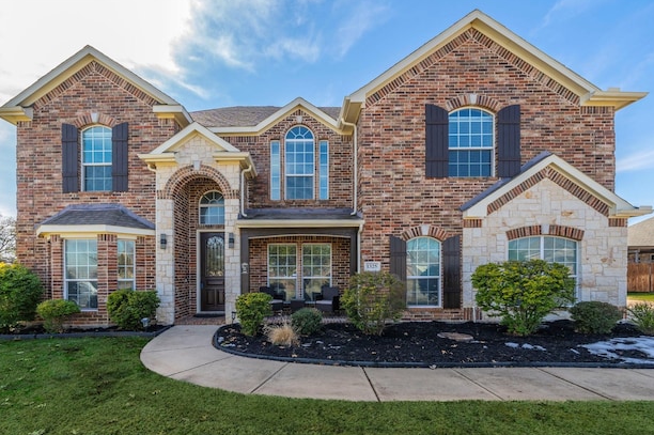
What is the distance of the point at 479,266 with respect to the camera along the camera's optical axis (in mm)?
7688

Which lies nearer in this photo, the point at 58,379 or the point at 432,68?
the point at 58,379

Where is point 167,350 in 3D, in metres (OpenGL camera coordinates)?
(-3.21, -2.66, -6.36)

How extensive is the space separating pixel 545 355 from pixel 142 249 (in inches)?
383

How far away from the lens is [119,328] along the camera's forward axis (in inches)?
314

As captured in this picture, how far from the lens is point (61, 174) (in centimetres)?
941

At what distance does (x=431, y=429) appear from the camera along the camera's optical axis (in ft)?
11.1

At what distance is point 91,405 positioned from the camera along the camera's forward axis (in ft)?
13.2

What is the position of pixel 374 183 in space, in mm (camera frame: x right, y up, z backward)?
(1298, 932, -8787)

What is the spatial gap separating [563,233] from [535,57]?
4777 mm

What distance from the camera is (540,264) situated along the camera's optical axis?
7018 millimetres

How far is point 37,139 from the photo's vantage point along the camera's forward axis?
371 inches

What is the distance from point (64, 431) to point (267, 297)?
415 centimetres

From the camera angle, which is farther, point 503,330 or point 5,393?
point 503,330

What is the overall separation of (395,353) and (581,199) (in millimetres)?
6562

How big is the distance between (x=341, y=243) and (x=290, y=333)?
427 cm

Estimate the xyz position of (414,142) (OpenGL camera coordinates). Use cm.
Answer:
(239, 205, -884)

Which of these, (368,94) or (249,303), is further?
(368,94)

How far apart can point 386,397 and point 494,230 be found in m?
5.90

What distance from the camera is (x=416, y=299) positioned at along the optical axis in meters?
8.67

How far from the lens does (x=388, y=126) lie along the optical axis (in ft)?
29.1

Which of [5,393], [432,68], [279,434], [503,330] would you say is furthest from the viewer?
[432,68]

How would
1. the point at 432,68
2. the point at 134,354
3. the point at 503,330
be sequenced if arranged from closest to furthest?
1. the point at 134,354
2. the point at 503,330
3. the point at 432,68
